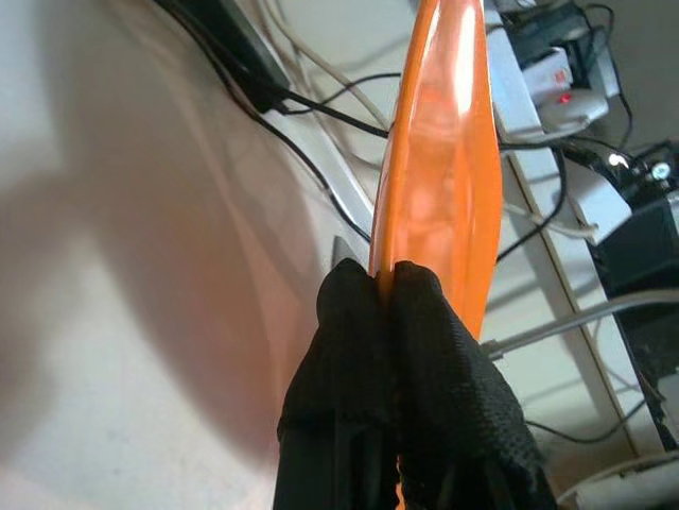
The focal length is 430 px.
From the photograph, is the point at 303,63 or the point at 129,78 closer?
the point at 129,78

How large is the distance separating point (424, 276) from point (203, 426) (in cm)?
14.7

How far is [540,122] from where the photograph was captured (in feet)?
1.428

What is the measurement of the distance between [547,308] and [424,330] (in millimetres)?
589

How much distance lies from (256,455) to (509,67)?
15.89 inches

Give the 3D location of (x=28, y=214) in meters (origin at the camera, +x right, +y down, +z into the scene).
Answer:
(-0.112, -0.017, 0.153)

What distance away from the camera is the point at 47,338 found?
144 mm

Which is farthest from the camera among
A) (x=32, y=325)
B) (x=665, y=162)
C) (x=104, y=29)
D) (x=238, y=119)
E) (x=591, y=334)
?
(x=665, y=162)

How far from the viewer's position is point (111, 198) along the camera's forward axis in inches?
7.57

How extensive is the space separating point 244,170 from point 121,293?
0.170 meters

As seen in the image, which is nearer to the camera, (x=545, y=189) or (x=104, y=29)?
(x=104, y=29)

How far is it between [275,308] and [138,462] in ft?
0.440

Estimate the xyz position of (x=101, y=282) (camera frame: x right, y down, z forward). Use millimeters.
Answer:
(-96, 8, 171)

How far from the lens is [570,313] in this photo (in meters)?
0.585

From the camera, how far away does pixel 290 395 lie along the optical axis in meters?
0.066

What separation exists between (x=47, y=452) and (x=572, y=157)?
1.763ft

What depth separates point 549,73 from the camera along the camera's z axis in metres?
0.477

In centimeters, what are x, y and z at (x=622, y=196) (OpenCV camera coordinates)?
(30.9, -7.3, 46.4)

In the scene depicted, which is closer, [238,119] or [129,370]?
[129,370]

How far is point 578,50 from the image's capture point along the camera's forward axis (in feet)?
1.546

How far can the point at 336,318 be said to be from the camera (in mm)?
74

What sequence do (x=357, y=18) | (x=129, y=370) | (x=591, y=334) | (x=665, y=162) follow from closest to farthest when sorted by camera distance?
(x=129, y=370) → (x=357, y=18) → (x=591, y=334) → (x=665, y=162)

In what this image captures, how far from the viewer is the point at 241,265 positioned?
0.267m
